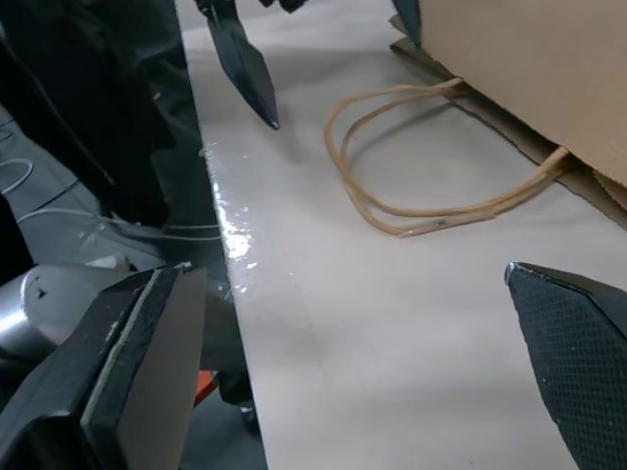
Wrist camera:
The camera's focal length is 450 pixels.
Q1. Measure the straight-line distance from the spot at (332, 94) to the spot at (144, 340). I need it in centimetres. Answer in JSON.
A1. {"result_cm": 23.3}

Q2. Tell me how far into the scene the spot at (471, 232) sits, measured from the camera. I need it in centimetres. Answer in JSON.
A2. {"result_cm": 20.1}

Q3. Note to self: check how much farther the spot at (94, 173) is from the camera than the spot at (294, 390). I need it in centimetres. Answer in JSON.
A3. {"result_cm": 79.4}

